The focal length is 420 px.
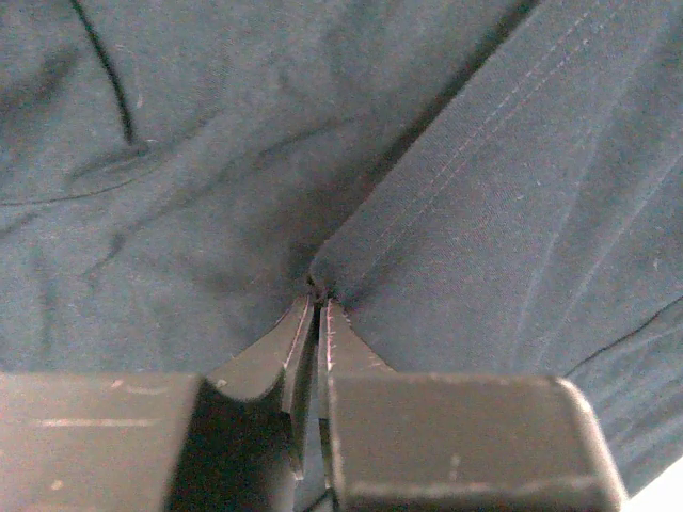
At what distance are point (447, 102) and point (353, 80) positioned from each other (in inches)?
1.46

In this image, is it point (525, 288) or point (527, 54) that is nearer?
point (527, 54)

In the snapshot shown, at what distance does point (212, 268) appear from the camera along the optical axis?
16.0 cm

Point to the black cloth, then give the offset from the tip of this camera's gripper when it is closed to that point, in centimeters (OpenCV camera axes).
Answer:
(426,160), offset (4.1, -5.5, 1.0)

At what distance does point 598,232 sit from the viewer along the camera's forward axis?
19.1 centimetres

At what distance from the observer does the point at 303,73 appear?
14.0 cm

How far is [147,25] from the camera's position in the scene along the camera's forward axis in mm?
126

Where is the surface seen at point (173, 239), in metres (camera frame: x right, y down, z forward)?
(-0.058, -0.008, 0.153)

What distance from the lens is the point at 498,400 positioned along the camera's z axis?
3.8cm

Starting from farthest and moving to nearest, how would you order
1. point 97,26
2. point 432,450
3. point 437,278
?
point 437,278, point 97,26, point 432,450

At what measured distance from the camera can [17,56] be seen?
12.0 centimetres

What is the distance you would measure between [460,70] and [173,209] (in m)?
0.12

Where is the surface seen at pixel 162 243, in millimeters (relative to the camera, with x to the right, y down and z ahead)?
(-62, -6, 153)

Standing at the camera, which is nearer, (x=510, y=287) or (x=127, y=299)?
(x=127, y=299)

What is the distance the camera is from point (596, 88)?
16.3 cm

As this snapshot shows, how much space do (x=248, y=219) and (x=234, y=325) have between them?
2.20 inches

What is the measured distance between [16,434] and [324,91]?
0.13m

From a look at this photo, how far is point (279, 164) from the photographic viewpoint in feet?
0.50
